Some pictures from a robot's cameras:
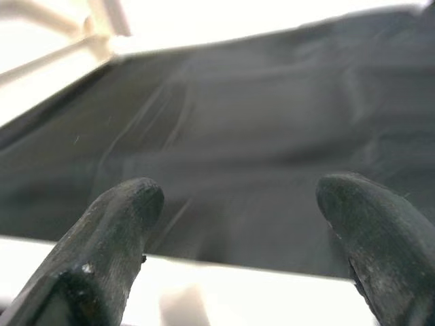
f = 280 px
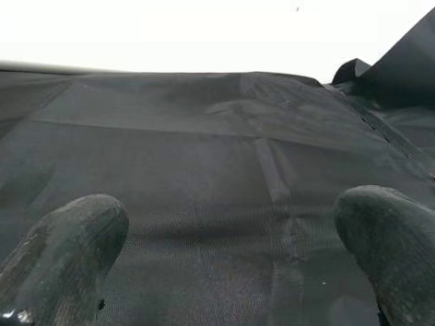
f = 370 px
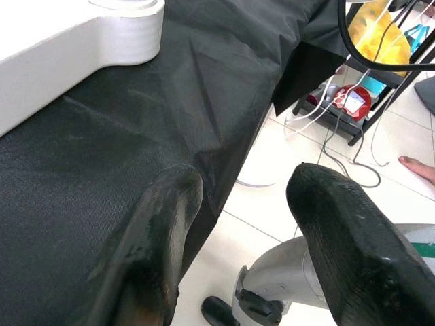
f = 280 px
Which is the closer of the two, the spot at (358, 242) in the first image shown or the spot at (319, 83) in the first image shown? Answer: the spot at (358, 242) in the first image shown
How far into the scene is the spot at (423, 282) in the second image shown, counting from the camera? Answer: 2.7 inches
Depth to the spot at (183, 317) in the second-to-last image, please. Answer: 6.2 inches
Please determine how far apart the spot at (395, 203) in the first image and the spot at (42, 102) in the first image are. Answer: 17.3 inches
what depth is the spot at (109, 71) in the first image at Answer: 18.1 inches
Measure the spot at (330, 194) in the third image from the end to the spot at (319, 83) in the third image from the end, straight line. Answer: 7.9 inches
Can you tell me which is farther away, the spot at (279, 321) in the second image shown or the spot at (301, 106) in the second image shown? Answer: the spot at (301, 106) in the second image shown
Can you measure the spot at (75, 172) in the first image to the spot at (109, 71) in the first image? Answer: 12.2 inches
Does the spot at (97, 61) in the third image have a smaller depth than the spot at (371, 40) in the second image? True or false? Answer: true
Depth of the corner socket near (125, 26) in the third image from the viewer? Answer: 6.5 inches
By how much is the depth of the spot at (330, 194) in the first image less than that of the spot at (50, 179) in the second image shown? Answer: 5.6 inches
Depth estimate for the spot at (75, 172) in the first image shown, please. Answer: 8.1 inches
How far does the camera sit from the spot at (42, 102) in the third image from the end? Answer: 15.1 inches
